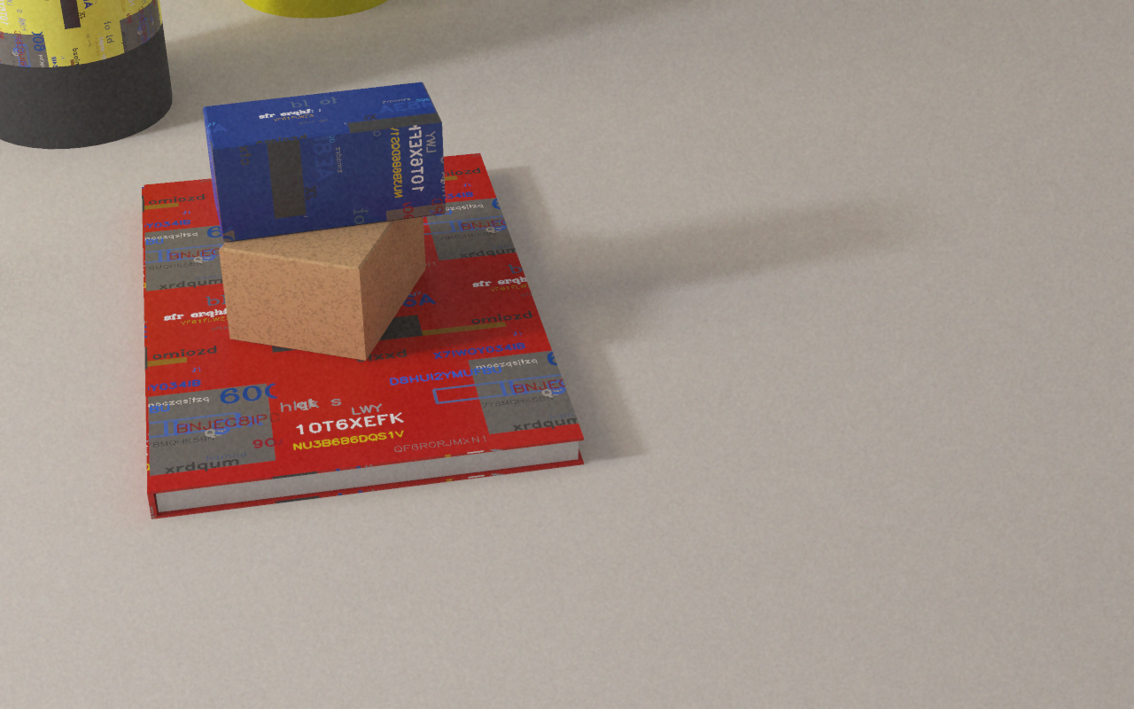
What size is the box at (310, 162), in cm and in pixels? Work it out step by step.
Actual span ≈ 8.1 cm
Opposite edges: (211, 175), (442, 145)
Apparent span = √((442 − 211)² + (175 − 145)²) = 233 px
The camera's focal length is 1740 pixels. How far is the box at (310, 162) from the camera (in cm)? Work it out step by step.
Distance from the camera = focal length × actual span ÷ apparent span = 1740 × 8.1 ÷ 233 = 60.5 cm
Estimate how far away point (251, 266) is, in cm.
61.4
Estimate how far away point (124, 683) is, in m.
0.506
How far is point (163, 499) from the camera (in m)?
0.567
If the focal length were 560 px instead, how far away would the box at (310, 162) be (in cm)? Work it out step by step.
Distance from the camera = focal length × actual span ÷ apparent span = 560 × 8.1 ÷ 233 = 19.5 cm
